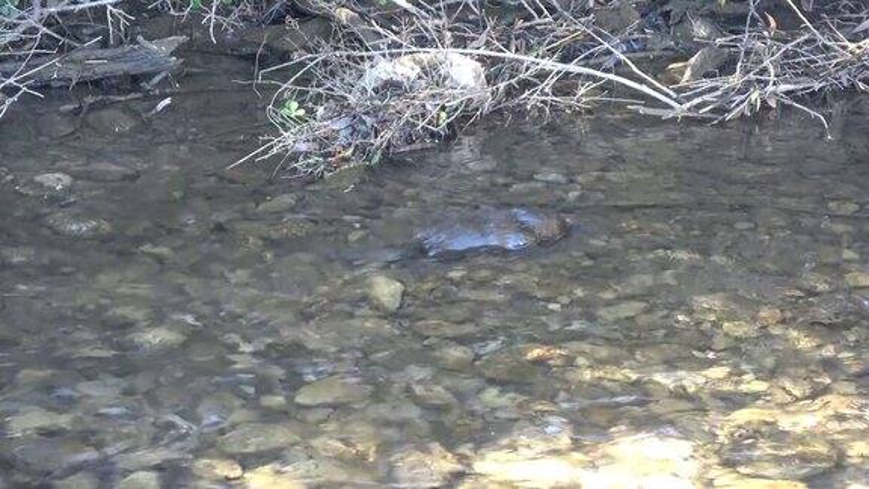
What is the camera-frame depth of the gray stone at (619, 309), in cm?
428.1
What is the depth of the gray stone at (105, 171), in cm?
561.3
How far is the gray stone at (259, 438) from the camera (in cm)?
350.8
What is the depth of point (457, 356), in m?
3.98
